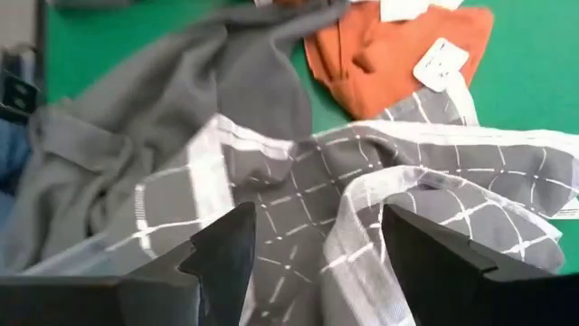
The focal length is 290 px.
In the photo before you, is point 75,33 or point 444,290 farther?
point 75,33

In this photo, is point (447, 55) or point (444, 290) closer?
point (444, 290)

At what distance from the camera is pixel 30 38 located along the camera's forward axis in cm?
39.6

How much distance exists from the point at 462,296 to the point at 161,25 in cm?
42.5

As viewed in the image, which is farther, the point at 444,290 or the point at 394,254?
the point at 394,254

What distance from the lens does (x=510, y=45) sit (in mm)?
310

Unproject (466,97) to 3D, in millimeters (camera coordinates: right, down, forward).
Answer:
(167, -66, 284)

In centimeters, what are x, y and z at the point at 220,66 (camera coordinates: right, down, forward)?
(-8.4, -11.1, 32.9)

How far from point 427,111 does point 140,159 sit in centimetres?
29.1

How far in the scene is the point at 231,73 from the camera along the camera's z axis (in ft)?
1.020

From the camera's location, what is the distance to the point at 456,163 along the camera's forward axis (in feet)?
0.847

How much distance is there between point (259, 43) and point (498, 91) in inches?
9.90

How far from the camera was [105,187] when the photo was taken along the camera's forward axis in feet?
0.946

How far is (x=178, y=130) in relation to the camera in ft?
0.979

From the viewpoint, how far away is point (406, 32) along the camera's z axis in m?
0.303

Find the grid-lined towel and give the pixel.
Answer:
(363, 181)

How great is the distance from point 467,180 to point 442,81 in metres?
0.099

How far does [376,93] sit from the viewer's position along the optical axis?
28.6 cm
